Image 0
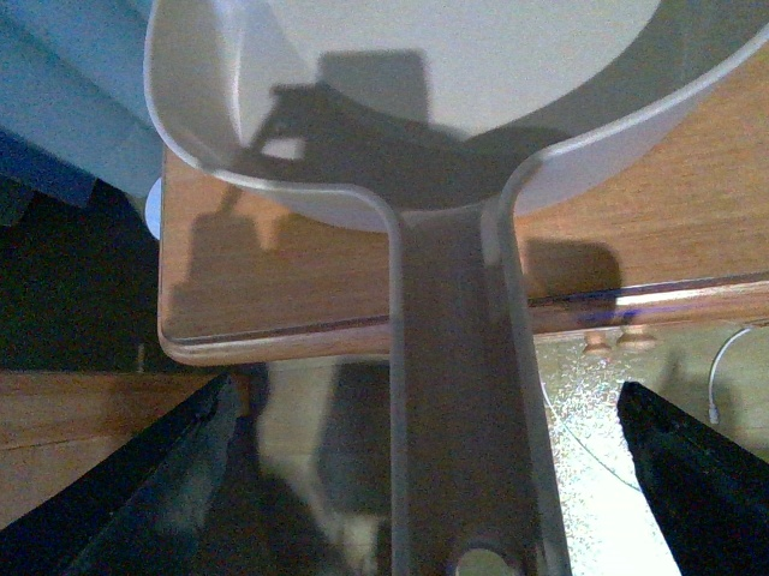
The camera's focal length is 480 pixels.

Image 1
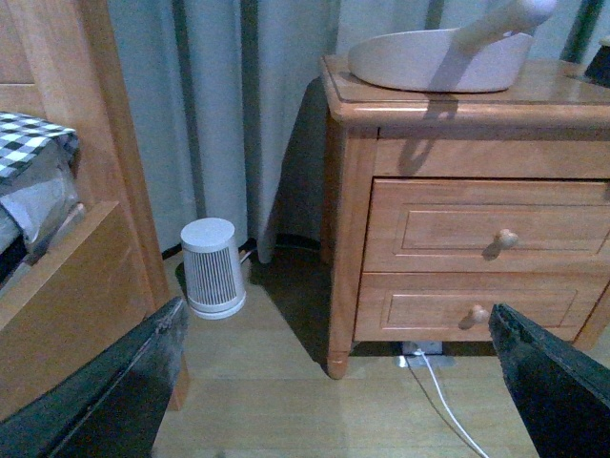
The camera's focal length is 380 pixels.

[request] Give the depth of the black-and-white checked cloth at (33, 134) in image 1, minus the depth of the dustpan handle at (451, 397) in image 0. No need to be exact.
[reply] 9 in
